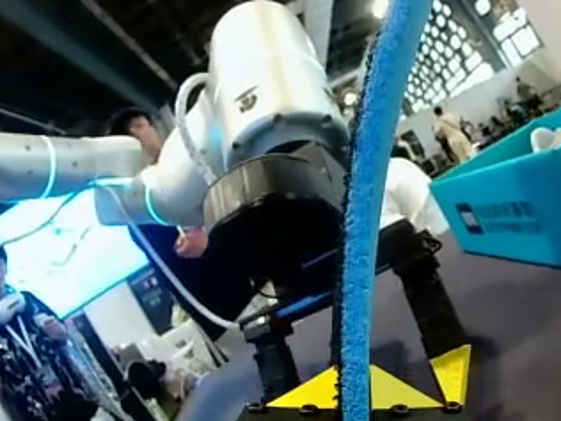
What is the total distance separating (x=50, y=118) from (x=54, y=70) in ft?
3.513

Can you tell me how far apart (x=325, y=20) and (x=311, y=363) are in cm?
722.6

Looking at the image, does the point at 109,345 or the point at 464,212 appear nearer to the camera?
the point at 464,212

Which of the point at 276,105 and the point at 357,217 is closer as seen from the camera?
the point at 357,217

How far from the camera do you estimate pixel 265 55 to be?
0.277 m

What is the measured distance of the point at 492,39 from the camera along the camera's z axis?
5.945 m

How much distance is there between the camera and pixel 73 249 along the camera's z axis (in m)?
1.736

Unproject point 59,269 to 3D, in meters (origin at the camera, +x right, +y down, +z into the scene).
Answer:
(-1.175, 0.278, 1.697)

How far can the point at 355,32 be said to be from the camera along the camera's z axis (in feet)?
24.543

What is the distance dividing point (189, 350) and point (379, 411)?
4250 mm

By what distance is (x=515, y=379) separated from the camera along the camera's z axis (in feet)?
0.779

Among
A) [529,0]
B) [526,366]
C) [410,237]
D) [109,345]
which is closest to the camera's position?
[410,237]

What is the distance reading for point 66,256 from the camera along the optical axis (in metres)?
1.721

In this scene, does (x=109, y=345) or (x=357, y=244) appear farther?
(x=109, y=345)

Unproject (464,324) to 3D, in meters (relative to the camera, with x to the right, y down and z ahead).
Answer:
(0.210, 0.133, 0.382)

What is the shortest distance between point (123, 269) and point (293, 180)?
182.7cm

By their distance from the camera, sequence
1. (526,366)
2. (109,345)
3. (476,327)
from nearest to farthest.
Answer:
(526,366) < (476,327) < (109,345)

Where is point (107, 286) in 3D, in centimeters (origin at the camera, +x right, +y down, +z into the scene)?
(-90.3, 36.8, 175.0)

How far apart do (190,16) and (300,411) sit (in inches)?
261.46

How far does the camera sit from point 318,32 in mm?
6881

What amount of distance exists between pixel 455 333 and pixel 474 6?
802.2cm

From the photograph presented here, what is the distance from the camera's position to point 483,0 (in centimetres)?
568.0

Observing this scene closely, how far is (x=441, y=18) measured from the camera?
21.975 ft
